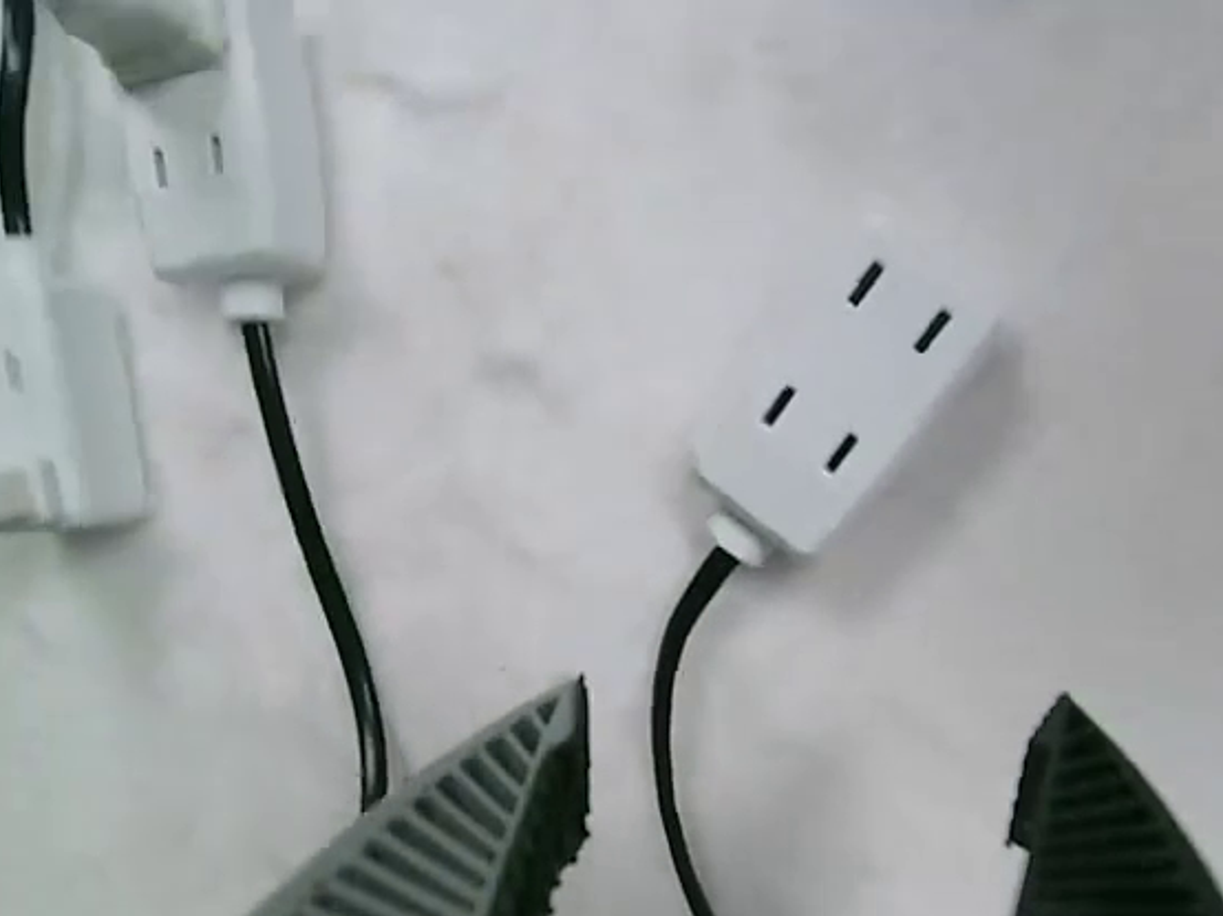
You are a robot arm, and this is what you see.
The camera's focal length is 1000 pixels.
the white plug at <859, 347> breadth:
3.0 cm
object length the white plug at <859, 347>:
5.1 cm
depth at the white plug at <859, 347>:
15.3 cm
